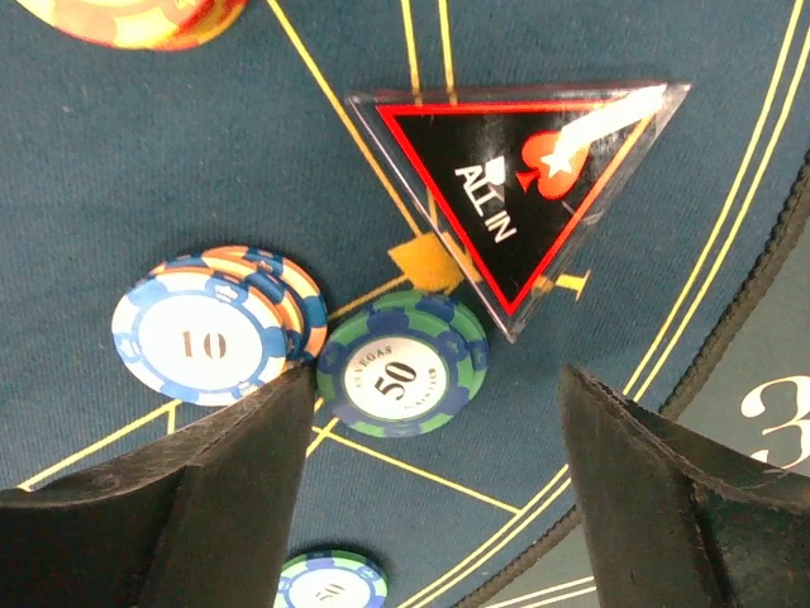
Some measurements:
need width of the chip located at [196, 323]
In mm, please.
40 mm
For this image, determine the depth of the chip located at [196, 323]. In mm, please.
129 mm
